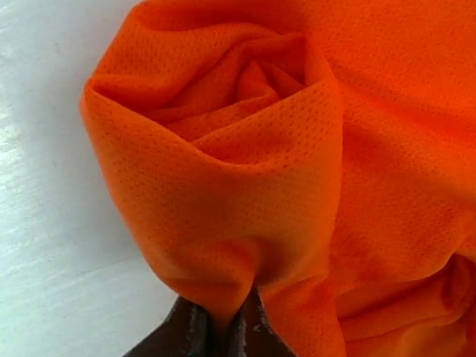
For alignment with the orange cloth at column 399, row 120, is a rightward move of the end effector required?
yes
how much further forward from the jaw tips to the orange cloth at column 399, row 120
Use inches.
1.4 inches
